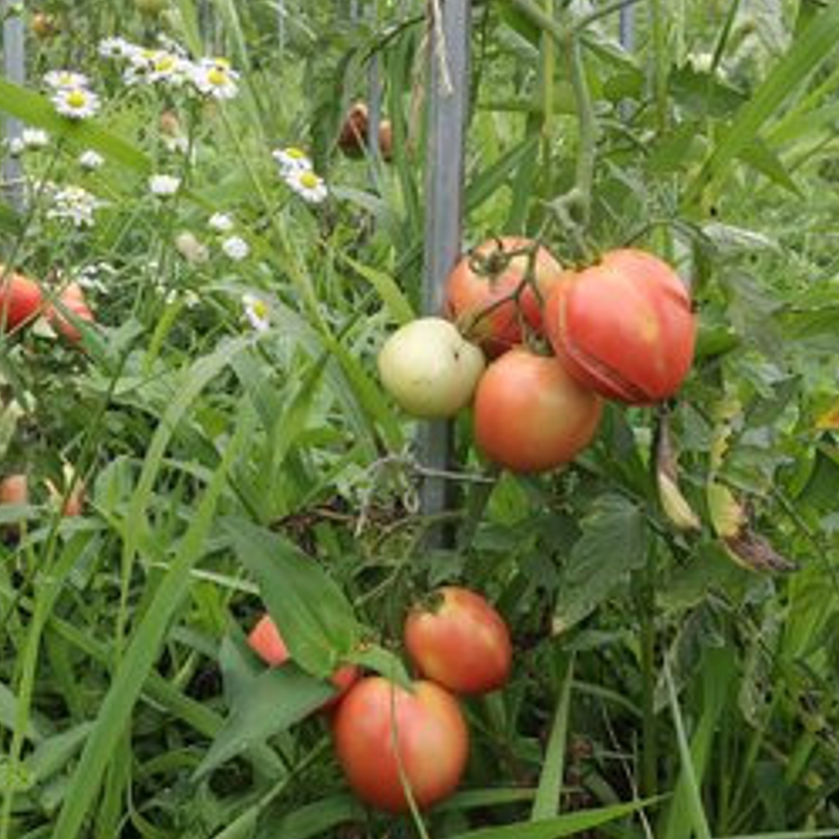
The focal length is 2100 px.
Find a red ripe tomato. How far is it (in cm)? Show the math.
Location: (625, 328)
Opposite edges: (591, 267), (665, 399)
Size in the image = √((665 − 591)² + (399 − 267)²) = 151 px
Physical size ≈ 7.0 cm
Depth = focal length × physical size / size in the image = 2100 × 7.0 / 151 = 97.4 cm
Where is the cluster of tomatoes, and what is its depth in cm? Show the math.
Location: (527, 382)
Opposite edges: (385, 382), (695, 318)
Size in the image = √((695 − 385)² + (382 − 318)²) = 317 px
Physical size ≈ 15.2 cm
Depth = focal length × physical size / size in the image = 2100 × 15.2 / 317 = 100.7 cm
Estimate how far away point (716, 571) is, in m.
1.021
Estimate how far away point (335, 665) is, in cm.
106.2
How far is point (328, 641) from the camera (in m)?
1.059
